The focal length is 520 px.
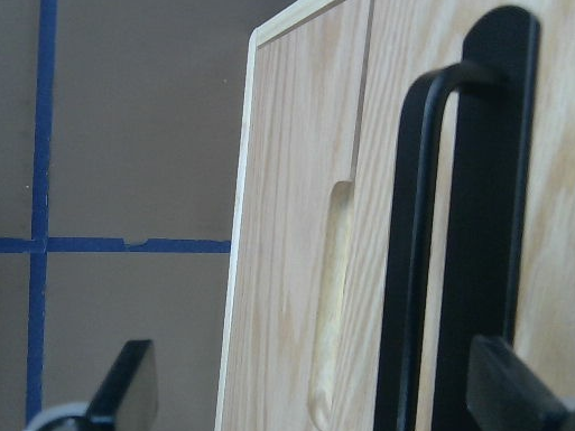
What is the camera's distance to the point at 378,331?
0.714 ft

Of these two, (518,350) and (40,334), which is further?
(40,334)

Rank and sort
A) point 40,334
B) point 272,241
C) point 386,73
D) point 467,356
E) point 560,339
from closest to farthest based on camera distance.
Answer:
point 560,339, point 467,356, point 386,73, point 272,241, point 40,334

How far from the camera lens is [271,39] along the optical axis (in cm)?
34.9

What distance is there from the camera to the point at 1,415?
339 mm

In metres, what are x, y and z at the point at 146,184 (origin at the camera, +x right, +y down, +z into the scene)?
(-0.099, -0.022, 0.365)

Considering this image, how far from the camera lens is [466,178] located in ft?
0.568

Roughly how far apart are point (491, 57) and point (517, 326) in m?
0.084

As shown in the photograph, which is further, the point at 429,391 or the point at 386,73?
the point at 386,73

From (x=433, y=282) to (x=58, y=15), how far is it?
0.290 m

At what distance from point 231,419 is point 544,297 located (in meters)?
0.276

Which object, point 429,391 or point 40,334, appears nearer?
point 429,391

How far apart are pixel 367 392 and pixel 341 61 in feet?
0.514

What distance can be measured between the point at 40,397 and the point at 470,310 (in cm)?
30.4

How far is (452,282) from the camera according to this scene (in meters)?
0.174

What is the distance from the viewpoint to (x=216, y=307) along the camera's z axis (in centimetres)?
39.5

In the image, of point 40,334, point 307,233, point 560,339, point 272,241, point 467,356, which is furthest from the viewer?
point 40,334

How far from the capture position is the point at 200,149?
0.379 m

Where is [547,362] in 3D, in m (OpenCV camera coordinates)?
(0.072, 0.041, 0.147)

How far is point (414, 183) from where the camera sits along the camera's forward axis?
153mm

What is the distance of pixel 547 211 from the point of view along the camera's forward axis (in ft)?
0.494

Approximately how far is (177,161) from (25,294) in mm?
135

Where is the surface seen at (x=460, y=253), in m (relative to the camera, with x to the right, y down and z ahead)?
(0.056, 0.012, 0.172)
